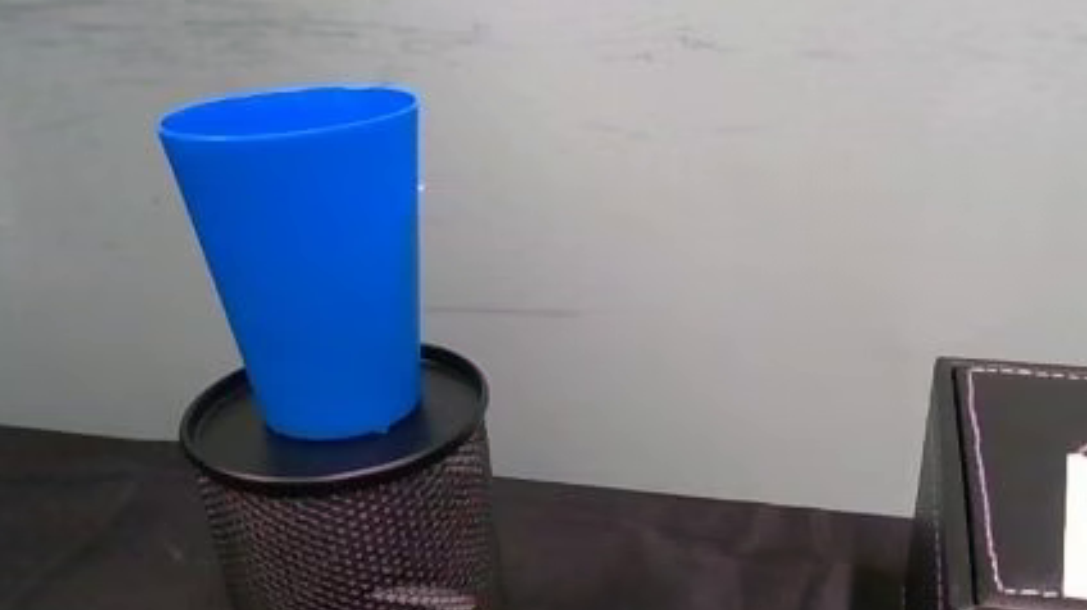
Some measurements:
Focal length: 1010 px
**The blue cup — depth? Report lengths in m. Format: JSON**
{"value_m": 0.225}

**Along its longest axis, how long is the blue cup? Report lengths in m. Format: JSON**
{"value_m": 0.093}

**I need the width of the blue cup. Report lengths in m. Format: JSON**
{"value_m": 0.050}

